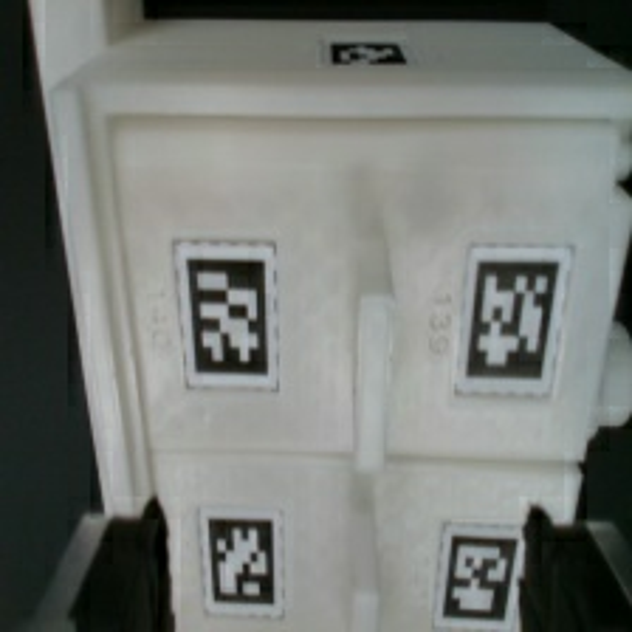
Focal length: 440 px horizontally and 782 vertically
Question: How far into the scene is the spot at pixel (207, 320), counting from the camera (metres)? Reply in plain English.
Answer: In camera coordinates, the spot at pixel (207, 320) has a depth of 0.117 m.

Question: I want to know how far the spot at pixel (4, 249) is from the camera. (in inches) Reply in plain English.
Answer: In camera coordinates, the spot at pixel (4, 249) has a depth of 6.7 in.

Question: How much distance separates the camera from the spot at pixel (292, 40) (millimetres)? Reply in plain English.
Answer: The spot at pixel (292, 40) appears at a camera distance of 129 mm.

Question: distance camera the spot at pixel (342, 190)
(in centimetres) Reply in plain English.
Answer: The depth of the spot at pixel (342, 190) is 10.7 cm.

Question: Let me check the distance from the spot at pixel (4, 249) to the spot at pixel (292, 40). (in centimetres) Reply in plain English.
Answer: The spot at pixel (4, 249) and the spot at pixel (292, 40) sit about 12.4 cm from each other.

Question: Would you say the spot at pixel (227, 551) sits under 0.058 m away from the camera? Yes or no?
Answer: No

